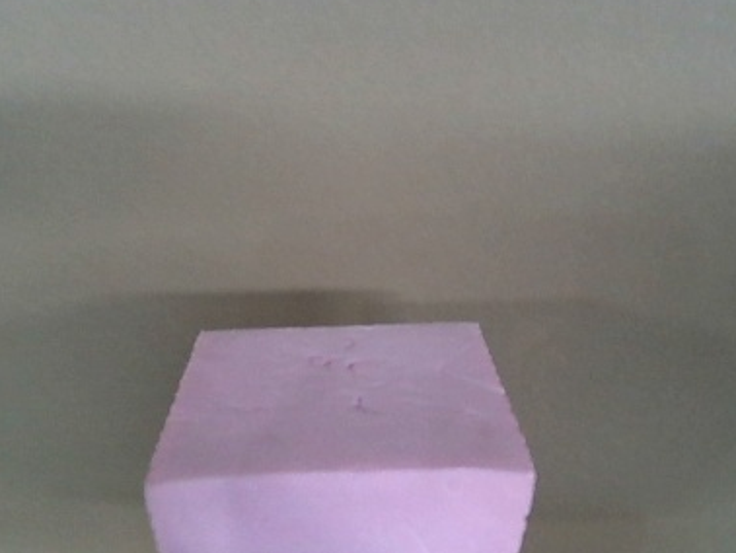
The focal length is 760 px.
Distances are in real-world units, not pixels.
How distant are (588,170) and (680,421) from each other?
91mm

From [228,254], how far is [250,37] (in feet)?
0.197

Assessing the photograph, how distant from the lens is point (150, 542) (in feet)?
0.861

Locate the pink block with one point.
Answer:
(335,511)

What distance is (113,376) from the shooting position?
23.8 centimetres

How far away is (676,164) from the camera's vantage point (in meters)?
0.208

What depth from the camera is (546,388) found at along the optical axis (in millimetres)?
235

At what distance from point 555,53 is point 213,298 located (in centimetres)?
11.8

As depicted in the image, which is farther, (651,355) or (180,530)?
(651,355)

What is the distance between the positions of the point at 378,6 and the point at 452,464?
125mm

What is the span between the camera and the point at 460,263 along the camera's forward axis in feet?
0.721

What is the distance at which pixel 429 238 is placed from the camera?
8.56 inches

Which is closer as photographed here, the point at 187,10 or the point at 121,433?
the point at 187,10

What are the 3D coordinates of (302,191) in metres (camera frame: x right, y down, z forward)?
(-0.018, -0.023, 0.213)

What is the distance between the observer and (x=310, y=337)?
0.159 metres

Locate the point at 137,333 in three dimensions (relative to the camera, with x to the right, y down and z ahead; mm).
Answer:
(-70, 18, 232)

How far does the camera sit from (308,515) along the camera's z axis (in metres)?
0.118

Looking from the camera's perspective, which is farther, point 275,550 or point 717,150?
point 717,150
